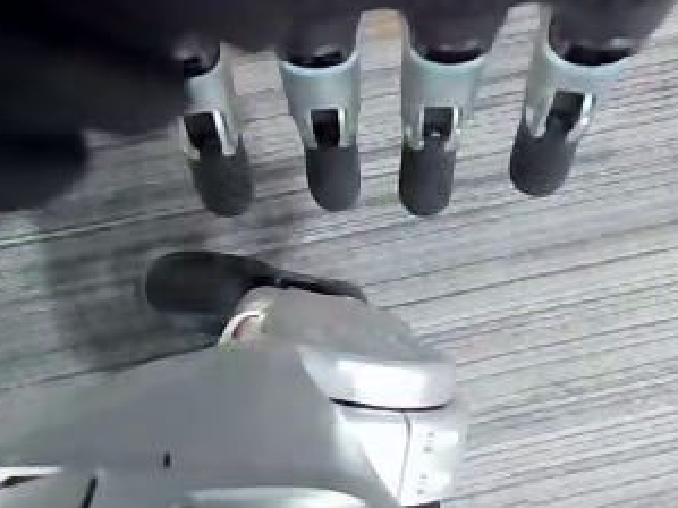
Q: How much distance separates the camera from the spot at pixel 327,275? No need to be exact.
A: 0.60 m
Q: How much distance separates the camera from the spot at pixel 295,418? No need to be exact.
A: 0.17 m
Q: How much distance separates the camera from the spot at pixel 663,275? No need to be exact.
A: 0.62 m
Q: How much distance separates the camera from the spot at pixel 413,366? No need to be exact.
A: 0.30 m
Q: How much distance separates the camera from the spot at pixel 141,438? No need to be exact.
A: 0.14 m
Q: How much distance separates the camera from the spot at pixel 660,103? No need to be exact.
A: 0.63 m
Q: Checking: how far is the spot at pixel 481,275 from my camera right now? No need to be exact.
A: 0.61 m
